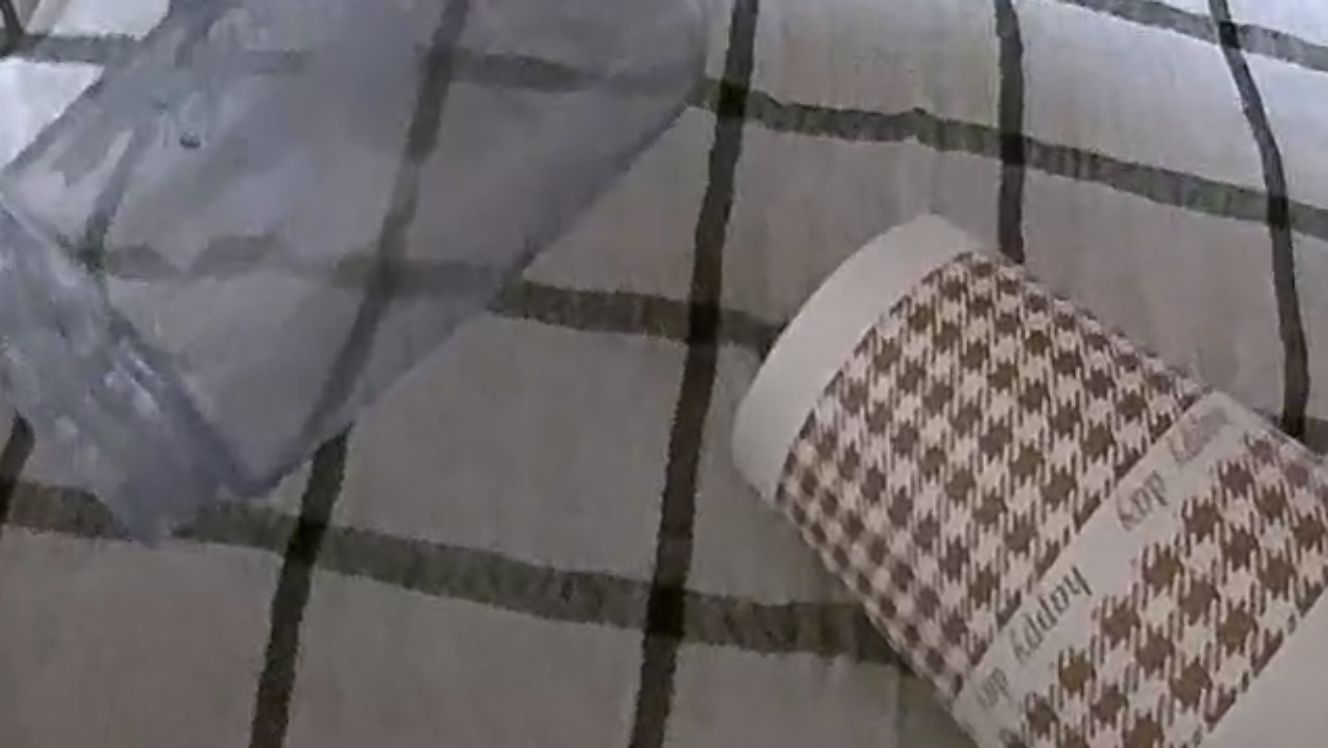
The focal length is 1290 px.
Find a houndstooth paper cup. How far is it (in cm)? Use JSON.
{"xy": [1099, 565], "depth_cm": 14.7}
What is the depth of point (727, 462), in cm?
21.4
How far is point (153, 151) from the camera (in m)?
0.16
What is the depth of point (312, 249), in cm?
16.9
